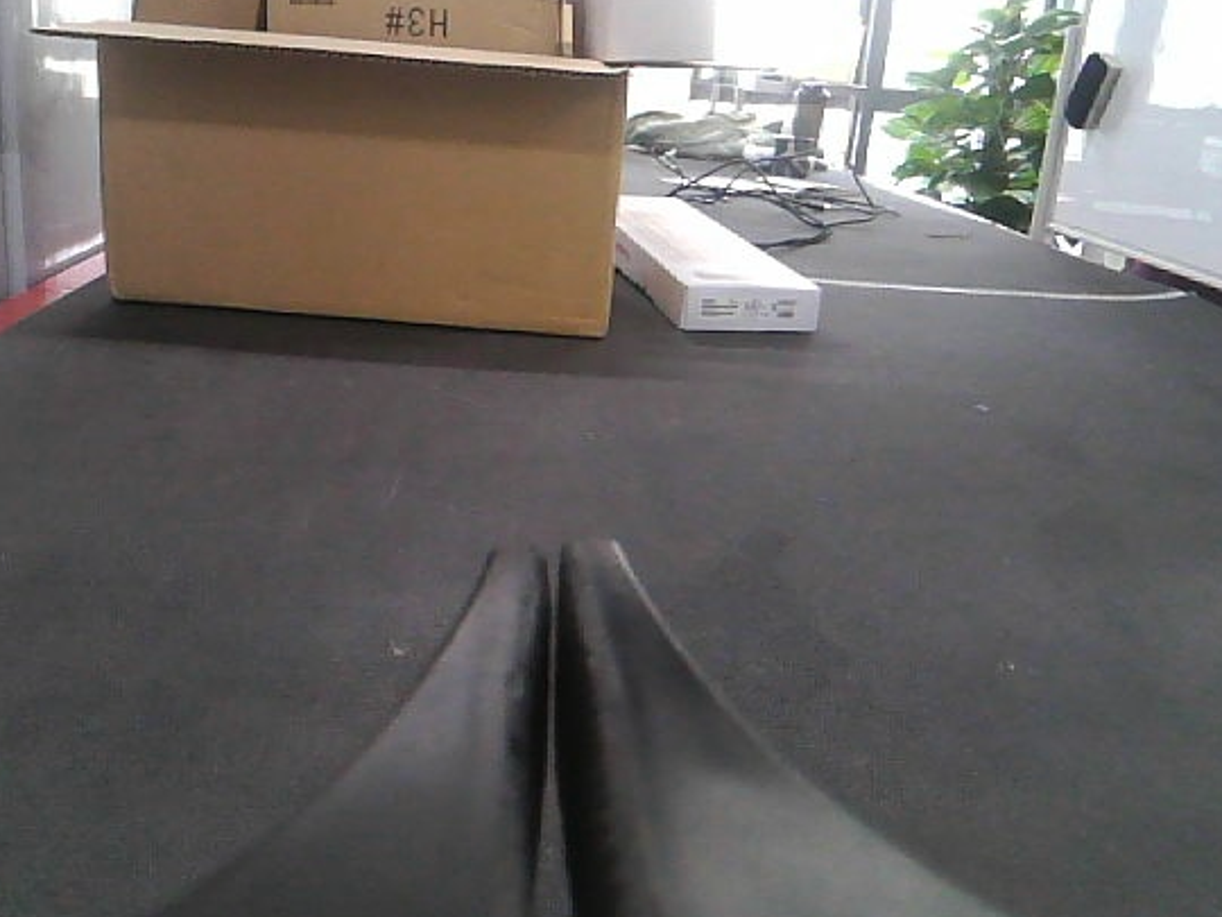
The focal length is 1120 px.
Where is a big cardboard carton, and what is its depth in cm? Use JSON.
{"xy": [365, 186], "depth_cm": 96.1}
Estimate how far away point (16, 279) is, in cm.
106.5
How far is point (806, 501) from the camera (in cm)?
67.4
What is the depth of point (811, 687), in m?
0.48
